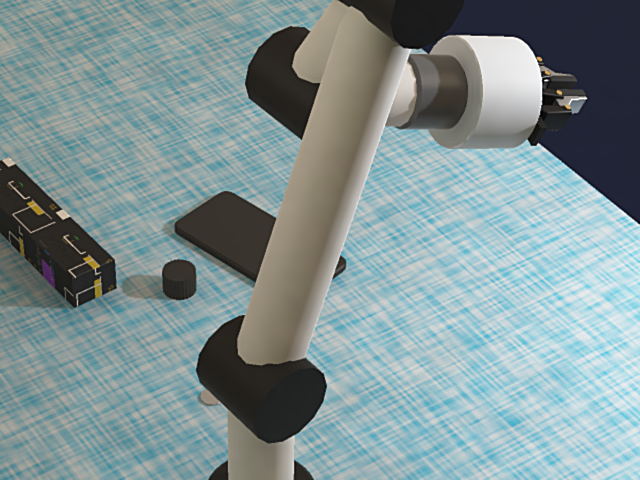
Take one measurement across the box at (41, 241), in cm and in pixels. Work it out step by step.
Real size ≈ 5.4 cm
Endpoints: (25, 258), (68, 215)
Apparent size = √((68 - 25)² + (258 - 215)²) = 61 px
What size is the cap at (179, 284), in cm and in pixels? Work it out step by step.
Real size ≈ 3.5 cm
Endpoints: (179, 259), (179, 299)
Apparent size = 299 - 259 = 40 px
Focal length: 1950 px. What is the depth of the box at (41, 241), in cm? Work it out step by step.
Depth = focal length × real size / apparent size = 1950 × 5.4 / 61 = 172.6 cm
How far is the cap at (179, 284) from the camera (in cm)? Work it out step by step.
Depth = focal length × real size / apparent size = 1950 × 3.5 / 40 = 170.6 cm
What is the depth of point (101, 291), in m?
1.698
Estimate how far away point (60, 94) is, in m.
1.929
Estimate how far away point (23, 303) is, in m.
1.692
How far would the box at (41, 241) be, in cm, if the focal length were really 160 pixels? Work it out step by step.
Depth = focal length × real size / apparent size = 160 × 5.4 / 61 = 14.2 cm
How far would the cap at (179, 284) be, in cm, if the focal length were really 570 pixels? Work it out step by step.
Depth = focal length × real size / apparent size = 570 × 3.5 / 40 = 49.9 cm
